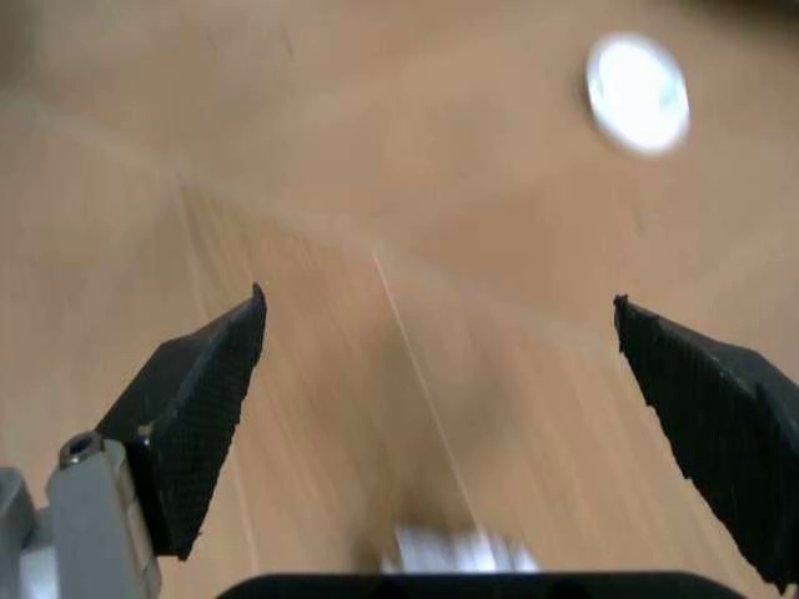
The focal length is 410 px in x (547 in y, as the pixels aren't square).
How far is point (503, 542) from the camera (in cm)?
26.9
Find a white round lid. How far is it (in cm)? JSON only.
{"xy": [637, 91], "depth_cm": 38.4}
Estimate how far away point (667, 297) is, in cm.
32.8
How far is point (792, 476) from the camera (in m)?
0.068
